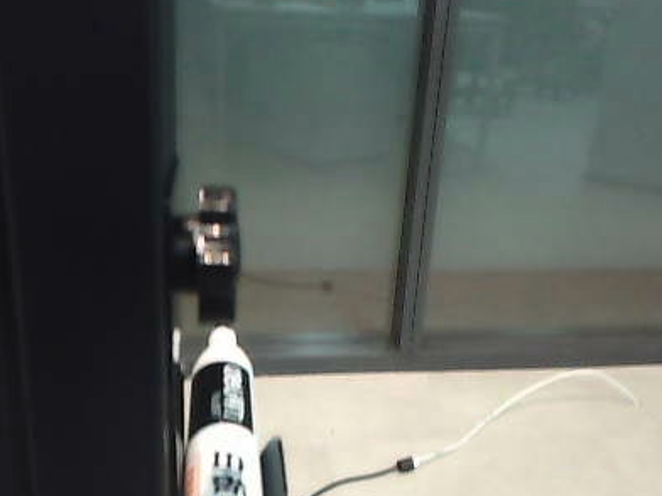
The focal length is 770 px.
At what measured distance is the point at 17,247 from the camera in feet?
0.340

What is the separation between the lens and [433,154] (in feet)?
5.473

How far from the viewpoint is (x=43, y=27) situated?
9.5cm

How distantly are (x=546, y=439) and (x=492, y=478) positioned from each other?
203mm

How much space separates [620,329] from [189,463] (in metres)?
1.964

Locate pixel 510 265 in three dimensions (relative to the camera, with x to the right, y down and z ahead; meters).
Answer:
(0.426, 0.043, 1.827)

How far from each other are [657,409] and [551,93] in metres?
0.782

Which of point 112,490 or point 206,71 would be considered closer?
point 112,490

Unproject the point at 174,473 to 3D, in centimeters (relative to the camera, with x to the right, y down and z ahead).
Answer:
(-2.8, 4.1, 13.5)

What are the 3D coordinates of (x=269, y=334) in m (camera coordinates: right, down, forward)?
(-0.146, 0.207, 1.810)

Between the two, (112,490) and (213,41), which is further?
(213,41)

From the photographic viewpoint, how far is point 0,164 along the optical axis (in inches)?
4.00

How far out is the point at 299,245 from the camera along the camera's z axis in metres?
1.734

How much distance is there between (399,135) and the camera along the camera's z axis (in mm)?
1670

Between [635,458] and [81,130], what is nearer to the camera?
[81,130]

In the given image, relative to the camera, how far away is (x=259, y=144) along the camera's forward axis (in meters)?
1.633

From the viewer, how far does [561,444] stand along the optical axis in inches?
64.95

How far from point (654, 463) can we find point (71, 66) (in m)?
1.747

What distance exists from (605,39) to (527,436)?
0.859 meters

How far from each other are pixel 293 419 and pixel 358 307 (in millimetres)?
312

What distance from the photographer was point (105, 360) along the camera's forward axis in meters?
0.111
